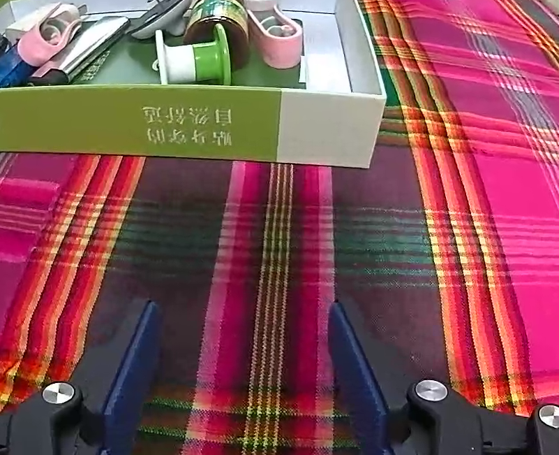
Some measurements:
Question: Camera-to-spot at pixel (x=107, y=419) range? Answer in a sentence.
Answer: The scene depth at the spot at pixel (x=107, y=419) is 7.0cm.

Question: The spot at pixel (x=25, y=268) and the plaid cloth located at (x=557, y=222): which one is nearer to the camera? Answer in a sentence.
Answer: Between the plaid cloth located at (x=557, y=222) and the spot at pixel (x=25, y=268), the nearer to the camera turns out to be the spot at pixel (x=25, y=268).

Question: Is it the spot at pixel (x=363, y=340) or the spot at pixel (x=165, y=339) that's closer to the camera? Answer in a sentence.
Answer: Out of the spot at pixel (x=363, y=340) and the spot at pixel (x=165, y=339), closest to the camera is the spot at pixel (x=363, y=340).

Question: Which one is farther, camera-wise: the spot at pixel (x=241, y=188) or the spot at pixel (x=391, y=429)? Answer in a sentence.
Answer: Between the spot at pixel (x=241, y=188) and the spot at pixel (x=391, y=429), the object deeper in the scene is the spot at pixel (x=241, y=188).

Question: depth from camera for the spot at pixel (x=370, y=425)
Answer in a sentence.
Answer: The spot at pixel (x=370, y=425) appears at a camera distance of 8.2cm.

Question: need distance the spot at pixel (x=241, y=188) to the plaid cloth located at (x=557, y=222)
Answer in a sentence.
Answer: The estimated distance from the plaid cloth located at (x=557, y=222) to the spot at pixel (x=241, y=188) is 13.6cm.

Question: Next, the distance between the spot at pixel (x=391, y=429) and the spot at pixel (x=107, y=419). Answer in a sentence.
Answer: The vector from the spot at pixel (x=391, y=429) to the spot at pixel (x=107, y=419) has a length of 5.3cm.

